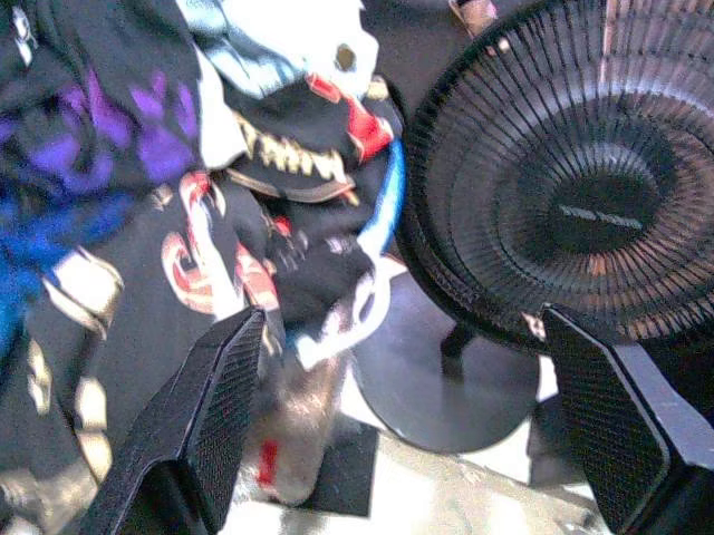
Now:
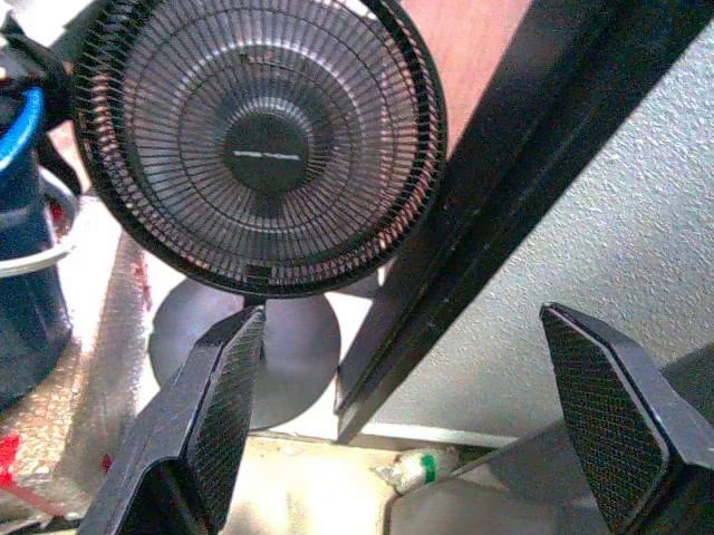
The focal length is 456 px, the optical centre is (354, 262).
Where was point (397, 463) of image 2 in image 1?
[589, 526]
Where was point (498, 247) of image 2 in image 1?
out of view
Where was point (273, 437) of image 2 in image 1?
[461, 463]
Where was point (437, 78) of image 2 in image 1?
out of view
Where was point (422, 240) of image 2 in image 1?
out of view
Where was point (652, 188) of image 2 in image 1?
out of view
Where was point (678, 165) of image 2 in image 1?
out of view
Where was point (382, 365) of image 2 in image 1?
hidden
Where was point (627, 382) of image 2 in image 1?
on the gripper
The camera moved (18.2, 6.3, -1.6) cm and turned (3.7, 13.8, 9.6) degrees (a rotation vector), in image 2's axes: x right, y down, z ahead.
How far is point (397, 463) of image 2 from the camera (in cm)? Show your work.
Same point in image 1: (589, 526)
Lens distortion: small
Without the rotation = (589, 526) rotated by (-3.7, -13.8, -9.6) degrees = (508, 506)
Parallax in x = 508 − 397 = 111 px
Pixels from centre = 508 − 354 = 154 px
Depth = (focal length × move right − pixels from centre × move ahead) ÷ parallax = (456 × 18.2 − 154 × (-1.6)) ÷ 111 = (8299.2 − (-246.4)) ÷ 111 = 8545.6 ÷ 111 = 77.0 cm
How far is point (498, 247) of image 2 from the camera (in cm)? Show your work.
Same point in image 1: out of view, so can't triangulate
Estimated depth ≈ 35.9 cm
